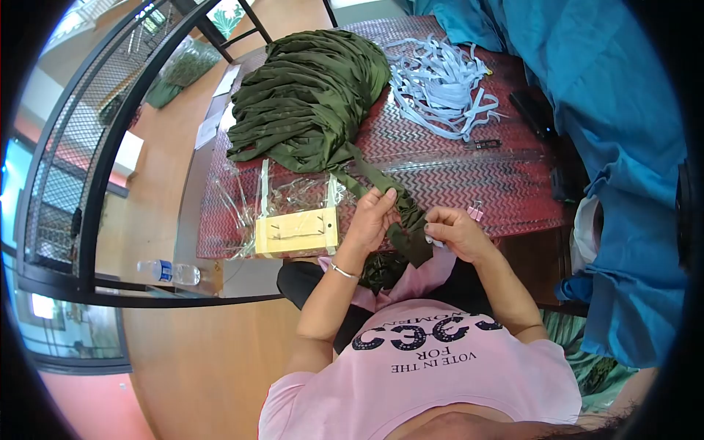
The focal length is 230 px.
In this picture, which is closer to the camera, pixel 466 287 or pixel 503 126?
pixel 503 126

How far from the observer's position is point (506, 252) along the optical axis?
730mm

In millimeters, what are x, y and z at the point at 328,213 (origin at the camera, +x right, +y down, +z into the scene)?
(-42, -4, 467)

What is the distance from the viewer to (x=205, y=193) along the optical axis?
2.002ft

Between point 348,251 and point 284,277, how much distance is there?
0.280 metres

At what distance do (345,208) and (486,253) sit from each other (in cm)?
29.3

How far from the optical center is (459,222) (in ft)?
1.074

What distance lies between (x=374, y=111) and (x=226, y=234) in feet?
1.659

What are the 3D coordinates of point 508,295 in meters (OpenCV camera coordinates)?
(0.268, 0.134, 0.294)

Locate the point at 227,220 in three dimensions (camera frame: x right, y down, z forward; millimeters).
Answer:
(-331, 14, 560)

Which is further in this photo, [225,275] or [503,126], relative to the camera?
[225,275]

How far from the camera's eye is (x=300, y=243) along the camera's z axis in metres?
0.468

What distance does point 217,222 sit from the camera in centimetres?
57.1

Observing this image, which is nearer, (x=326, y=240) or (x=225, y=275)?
(x=326, y=240)

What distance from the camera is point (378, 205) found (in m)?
0.355

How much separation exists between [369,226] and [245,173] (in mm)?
418

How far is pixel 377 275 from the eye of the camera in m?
0.606

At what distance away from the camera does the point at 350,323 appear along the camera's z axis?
0.589 meters

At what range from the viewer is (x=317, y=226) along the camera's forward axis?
466mm

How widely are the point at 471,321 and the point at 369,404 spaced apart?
0.187 meters

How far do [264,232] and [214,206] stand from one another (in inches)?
9.22
